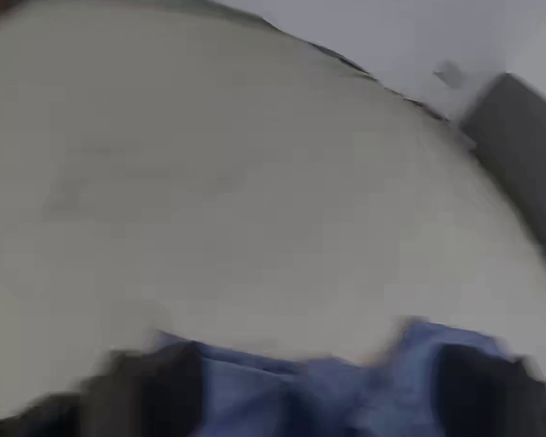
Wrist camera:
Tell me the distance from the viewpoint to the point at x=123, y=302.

In this image, the depth of the point at x=123, y=302 is roughly 217 millimeters.

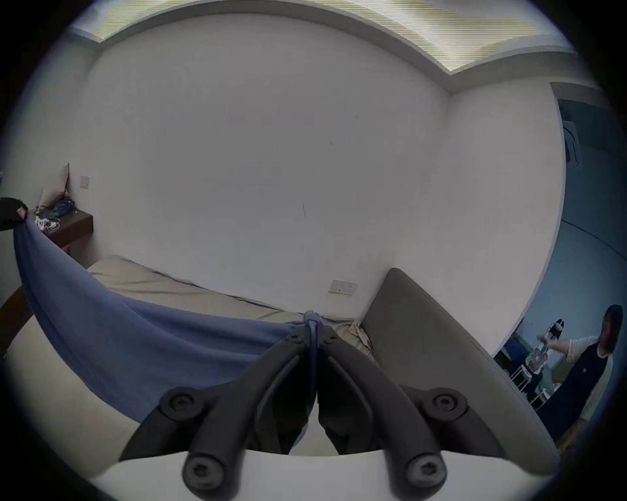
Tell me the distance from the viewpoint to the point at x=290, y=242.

In this image, the depth of the point at x=290, y=242 is roughly 1020 millimeters.

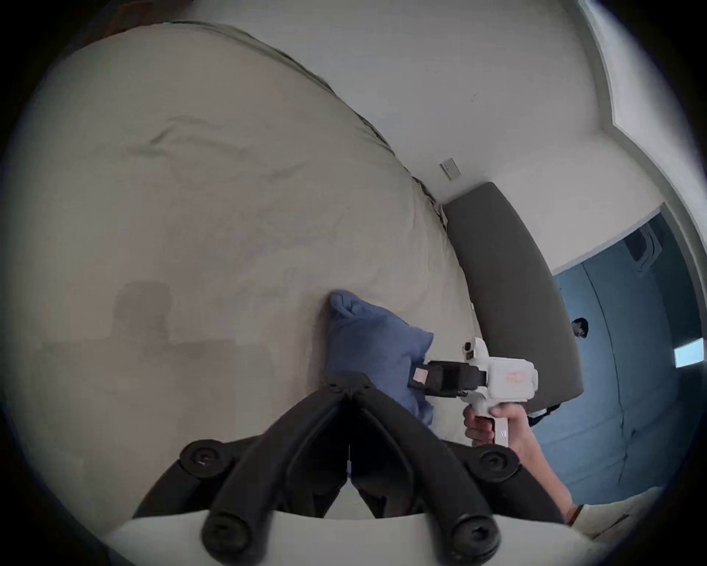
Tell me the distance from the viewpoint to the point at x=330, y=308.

In this image, the depth of the point at x=330, y=308 is roughly 237 millimeters.

